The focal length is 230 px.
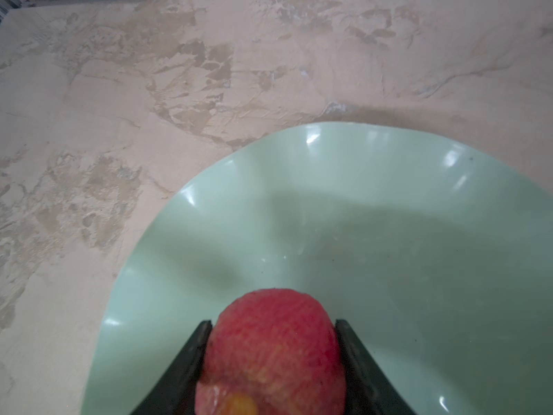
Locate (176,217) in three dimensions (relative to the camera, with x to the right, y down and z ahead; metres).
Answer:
(-0.057, 0.005, 0.132)

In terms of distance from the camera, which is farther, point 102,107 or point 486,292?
point 102,107

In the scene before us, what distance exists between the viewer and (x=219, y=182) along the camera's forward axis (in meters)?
0.13

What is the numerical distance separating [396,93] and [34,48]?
0.50 m

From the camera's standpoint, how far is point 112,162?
0.778 feet

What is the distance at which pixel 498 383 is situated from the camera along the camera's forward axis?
109 millimetres

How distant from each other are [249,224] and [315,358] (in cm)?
8.5

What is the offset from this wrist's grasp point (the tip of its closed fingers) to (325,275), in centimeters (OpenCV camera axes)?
(3.5, -0.7, 6.0)

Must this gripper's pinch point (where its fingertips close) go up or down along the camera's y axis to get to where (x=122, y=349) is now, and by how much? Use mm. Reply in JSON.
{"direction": "down", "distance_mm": 21}

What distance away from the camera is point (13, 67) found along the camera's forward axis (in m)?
0.34

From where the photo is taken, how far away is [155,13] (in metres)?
0.29

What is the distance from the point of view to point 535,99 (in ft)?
0.53

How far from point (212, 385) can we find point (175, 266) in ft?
0.25

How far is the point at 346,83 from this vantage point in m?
0.20

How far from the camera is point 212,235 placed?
141 mm

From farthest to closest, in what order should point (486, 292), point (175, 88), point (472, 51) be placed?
1. point (175, 88)
2. point (472, 51)
3. point (486, 292)

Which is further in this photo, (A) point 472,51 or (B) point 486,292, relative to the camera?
(A) point 472,51

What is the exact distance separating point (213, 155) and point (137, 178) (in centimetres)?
8.0

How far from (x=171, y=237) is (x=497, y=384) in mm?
173

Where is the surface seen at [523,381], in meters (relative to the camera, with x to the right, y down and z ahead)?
(0.105, 0.070, 0.102)

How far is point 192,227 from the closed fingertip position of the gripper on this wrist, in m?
0.07

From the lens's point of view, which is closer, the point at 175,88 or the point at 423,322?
the point at 423,322

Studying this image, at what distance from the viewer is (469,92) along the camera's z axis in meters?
0.17

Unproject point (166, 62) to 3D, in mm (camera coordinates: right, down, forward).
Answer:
(-126, -155, 261)

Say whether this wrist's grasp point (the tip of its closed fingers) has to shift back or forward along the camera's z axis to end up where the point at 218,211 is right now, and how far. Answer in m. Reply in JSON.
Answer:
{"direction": "forward", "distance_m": 0.042}

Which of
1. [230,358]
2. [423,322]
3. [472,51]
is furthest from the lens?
[472,51]

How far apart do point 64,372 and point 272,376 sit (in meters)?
0.22
